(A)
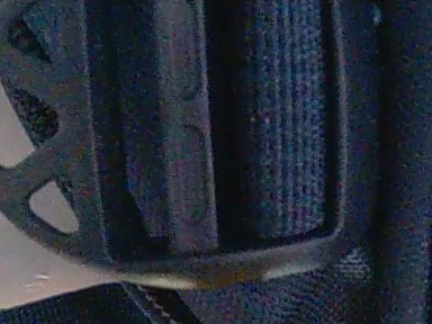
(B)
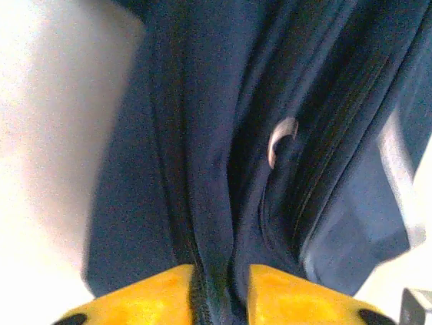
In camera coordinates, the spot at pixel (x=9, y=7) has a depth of 13.0 centimeters.
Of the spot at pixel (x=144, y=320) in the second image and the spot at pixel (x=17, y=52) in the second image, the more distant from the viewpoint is the spot at pixel (x=17, y=52) in the second image.
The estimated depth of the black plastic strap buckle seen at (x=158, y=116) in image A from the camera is 7.0 centimeters.
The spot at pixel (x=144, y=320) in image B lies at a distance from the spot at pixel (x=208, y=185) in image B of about 7.2 centimeters.
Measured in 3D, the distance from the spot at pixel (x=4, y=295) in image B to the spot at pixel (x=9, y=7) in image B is 14.0 centimeters.
